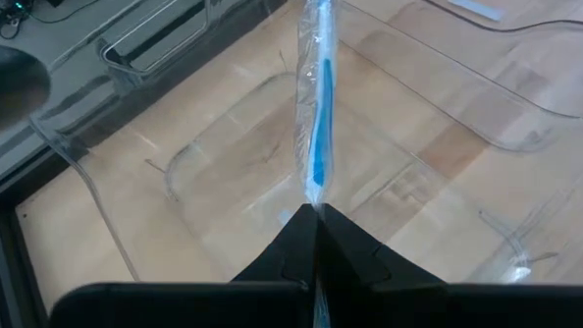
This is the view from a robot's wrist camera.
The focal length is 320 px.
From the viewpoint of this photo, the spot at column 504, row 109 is 8.7 inches away.
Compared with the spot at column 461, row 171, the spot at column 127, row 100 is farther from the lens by 2.8 inches.
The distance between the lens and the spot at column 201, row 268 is 8.4 inches.
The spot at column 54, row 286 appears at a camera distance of 9.1 inches.
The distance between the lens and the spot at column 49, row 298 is 8.9 inches.
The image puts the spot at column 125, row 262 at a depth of 8.9 inches.
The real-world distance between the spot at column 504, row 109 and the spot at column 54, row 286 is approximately 13.6 inches.
